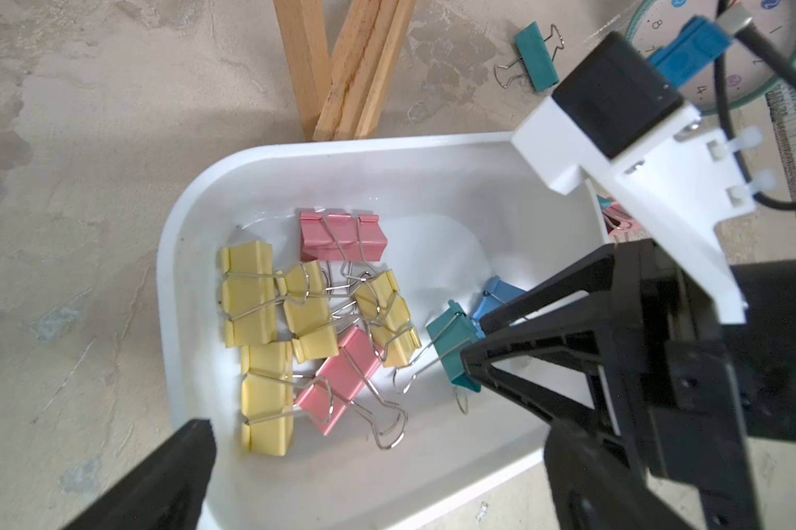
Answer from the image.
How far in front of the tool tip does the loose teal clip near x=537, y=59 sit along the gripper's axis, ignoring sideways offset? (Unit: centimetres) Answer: 26.9 centimetres.
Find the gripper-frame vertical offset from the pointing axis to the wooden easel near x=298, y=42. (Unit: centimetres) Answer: Up 9.0 centimetres.
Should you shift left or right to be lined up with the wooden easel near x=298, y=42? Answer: Left.
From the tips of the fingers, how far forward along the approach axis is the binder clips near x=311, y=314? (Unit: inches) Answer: 3.7 inches.
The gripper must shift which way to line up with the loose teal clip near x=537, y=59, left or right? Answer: Right.
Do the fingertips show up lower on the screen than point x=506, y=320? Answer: Yes.
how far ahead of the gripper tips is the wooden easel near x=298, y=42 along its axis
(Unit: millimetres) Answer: 111 millimetres.
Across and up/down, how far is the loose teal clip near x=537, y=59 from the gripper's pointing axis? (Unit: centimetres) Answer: Right 13.0 centimetres, then up 8.0 centimetres.
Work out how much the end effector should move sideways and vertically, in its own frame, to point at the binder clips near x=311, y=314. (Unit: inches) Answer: Left 1.6 inches, then down 1.4 inches.
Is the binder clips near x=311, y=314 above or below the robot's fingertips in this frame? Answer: Above.
